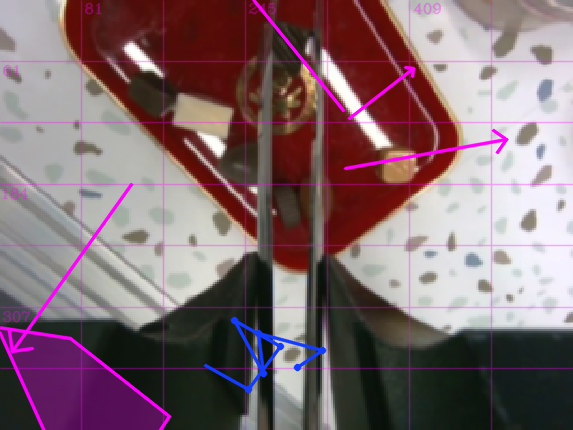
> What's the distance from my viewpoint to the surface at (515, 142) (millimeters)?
273 mm
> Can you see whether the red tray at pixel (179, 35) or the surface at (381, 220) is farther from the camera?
the surface at (381, 220)
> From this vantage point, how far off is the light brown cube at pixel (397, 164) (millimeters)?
259 mm
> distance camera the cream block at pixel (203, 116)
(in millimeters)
228 mm
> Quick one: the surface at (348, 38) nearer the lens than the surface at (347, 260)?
yes
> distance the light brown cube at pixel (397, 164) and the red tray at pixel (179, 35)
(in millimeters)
172 mm
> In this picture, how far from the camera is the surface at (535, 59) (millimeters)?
251 mm
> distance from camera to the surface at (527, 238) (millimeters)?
307 mm
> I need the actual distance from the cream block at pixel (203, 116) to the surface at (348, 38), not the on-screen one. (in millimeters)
110 mm
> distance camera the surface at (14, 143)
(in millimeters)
243 mm
